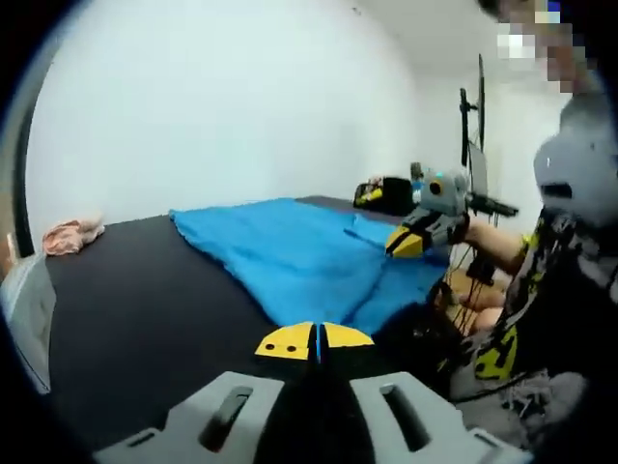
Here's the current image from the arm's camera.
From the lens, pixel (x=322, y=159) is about 1.006m away.
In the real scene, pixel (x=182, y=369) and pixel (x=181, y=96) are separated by 0.734m, point to point.
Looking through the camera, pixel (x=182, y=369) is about 0.103m away.
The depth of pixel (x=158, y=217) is 0.516m.
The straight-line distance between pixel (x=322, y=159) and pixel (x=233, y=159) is 0.486m.
